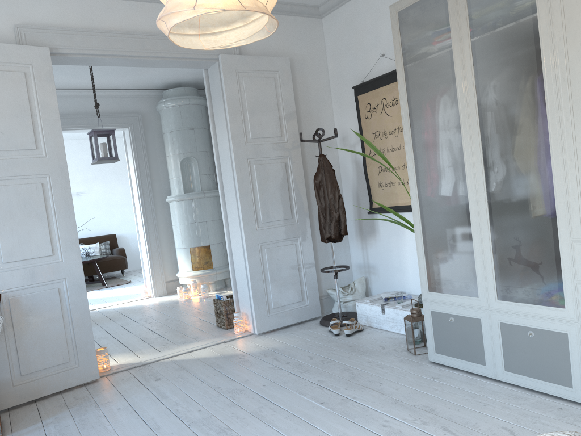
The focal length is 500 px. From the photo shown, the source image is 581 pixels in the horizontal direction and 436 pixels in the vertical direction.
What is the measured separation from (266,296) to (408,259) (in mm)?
1231

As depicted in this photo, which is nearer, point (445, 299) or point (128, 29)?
point (445, 299)

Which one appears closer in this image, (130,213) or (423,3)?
(423,3)

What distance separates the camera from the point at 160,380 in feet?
11.3

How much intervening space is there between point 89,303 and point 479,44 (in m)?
5.96

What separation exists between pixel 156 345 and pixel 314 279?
4.88 ft

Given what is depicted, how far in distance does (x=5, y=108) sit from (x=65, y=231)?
2.87ft

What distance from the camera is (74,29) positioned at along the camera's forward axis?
3.56 metres

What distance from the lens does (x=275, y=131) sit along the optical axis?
4350mm

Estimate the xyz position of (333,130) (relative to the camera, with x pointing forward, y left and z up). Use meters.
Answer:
(4.78, -0.41, 0.92)

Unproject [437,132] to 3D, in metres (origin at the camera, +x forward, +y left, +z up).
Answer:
(5.36, -1.57, 1.01)

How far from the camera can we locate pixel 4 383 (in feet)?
10.5

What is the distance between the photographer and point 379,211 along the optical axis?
438 cm

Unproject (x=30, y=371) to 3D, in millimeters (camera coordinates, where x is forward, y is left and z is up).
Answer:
(3295, 1700, -945)

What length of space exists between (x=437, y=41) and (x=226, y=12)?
14.6 feet

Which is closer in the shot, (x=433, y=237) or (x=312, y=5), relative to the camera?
(x=312, y=5)

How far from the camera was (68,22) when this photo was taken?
358 centimetres

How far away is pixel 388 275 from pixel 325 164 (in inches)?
44.6

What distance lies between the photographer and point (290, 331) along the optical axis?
4249 mm

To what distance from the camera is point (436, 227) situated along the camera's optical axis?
5.42 metres

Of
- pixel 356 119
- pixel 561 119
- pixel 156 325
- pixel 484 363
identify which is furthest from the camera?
pixel 156 325

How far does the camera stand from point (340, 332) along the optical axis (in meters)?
4.04

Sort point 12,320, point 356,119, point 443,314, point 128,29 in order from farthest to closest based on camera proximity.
point 356,119
point 128,29
point 12,320
point 443,314
